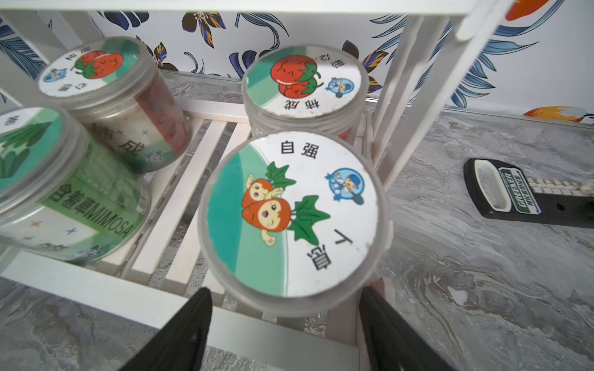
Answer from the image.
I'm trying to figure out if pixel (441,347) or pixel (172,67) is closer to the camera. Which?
pixel (441,347)

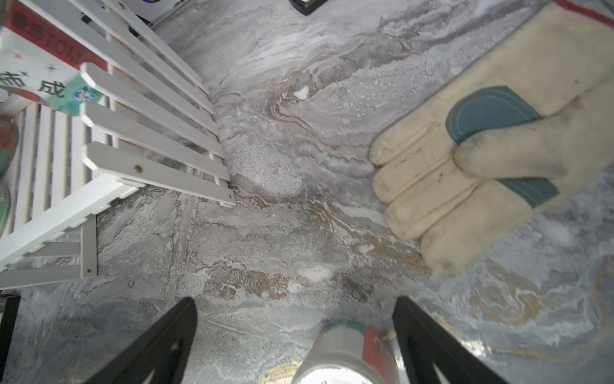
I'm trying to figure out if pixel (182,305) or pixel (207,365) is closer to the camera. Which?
pixel (182,305)

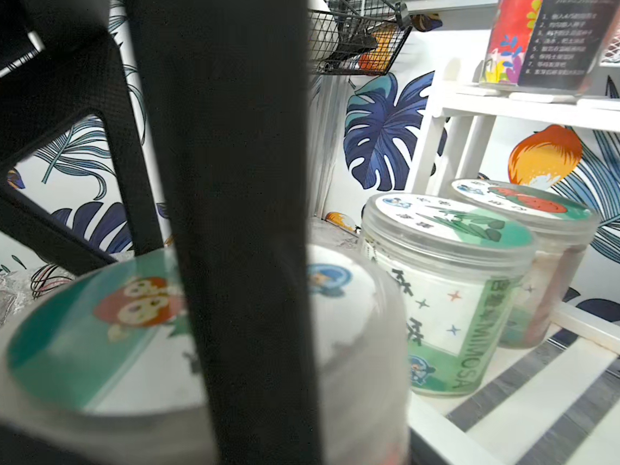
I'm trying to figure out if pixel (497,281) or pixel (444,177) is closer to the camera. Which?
pixel (497,281)

